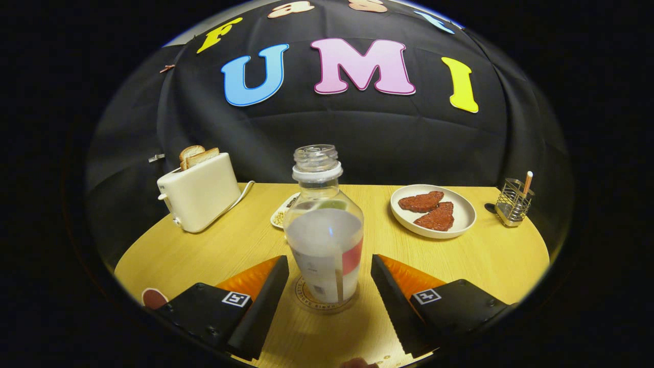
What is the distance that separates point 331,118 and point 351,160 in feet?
0.604

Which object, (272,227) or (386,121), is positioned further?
(386,121)

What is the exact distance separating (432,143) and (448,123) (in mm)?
119

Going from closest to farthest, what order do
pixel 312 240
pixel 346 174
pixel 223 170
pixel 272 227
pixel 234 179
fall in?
pixel 312 240, pixel 272 227, pixel 223 170, pixel 234 179, pixel 346 174

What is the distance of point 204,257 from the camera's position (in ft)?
0.783

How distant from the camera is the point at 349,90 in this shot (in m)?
0.459

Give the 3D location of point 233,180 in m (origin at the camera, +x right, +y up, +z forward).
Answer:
(-0.284, 0.034, 0.428)

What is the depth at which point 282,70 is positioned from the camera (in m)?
0.431

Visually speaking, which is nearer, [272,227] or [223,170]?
[272,227]

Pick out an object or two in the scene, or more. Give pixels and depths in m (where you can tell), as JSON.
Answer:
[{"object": "white plate", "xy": [433, 210], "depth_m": 0.315}, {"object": "round coaster", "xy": [324, 307], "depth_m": 0.150}, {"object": "cream toaster", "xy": [200, 197], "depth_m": 0.306}, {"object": "wire holder", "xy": [514, 202]}, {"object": "small dish", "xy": [280, 212], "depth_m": 0.359}, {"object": "wooden table", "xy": [240, 245], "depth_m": 0.279}]

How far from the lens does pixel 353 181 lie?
2.014ft

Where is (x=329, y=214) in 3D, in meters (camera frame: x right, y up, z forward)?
(-0.001, -0.018, 0.107)

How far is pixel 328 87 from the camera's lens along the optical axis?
0.458m

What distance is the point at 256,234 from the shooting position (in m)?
0.310

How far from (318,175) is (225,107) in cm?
71.4

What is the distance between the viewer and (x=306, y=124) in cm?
53.3

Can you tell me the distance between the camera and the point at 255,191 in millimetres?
520

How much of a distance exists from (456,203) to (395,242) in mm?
212
